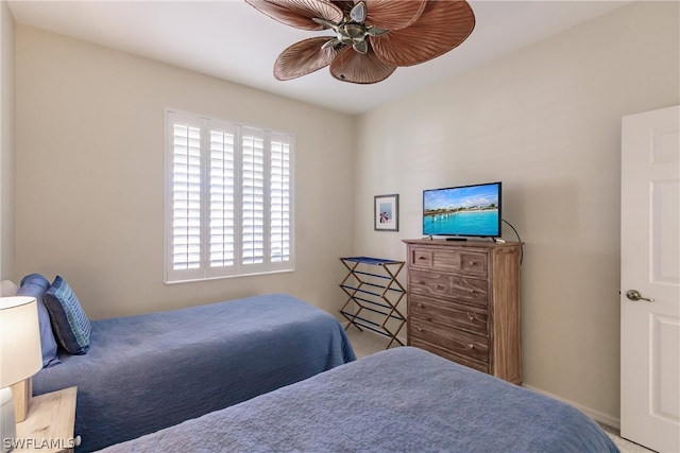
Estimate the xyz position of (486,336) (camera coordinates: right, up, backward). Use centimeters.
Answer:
(113, -85, -247)

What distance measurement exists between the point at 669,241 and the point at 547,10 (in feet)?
5.60

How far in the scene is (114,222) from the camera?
2.79 metres

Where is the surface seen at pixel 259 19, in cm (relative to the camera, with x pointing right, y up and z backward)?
(-59, 151, -234)

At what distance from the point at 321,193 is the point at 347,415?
316cm

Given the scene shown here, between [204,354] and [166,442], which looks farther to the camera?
[204,354]

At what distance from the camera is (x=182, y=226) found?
310 centimetres

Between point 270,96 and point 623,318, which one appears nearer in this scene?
point 623,318

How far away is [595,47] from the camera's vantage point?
7.55 ft

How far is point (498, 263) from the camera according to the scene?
2.46m

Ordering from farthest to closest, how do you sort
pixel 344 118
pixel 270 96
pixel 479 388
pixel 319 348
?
pixel 344 118
pixel 270 96
pixel 319 348
pixel 479 388

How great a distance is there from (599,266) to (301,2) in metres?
2.55

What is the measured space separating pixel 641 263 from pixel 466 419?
1731 millimetres

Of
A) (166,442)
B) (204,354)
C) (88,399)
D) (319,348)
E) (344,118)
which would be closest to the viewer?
(166,442)

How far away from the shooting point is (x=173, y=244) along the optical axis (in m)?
3.06

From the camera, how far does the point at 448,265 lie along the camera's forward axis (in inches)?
107

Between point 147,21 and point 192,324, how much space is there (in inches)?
90.5

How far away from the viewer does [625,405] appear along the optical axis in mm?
2066

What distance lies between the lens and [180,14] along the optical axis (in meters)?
2.28

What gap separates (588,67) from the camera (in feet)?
7.69

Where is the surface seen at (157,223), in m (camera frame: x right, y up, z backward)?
(-1.70, 0.03, -2.99)

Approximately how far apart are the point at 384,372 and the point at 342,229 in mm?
2888

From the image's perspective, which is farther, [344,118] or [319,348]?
[344,118]
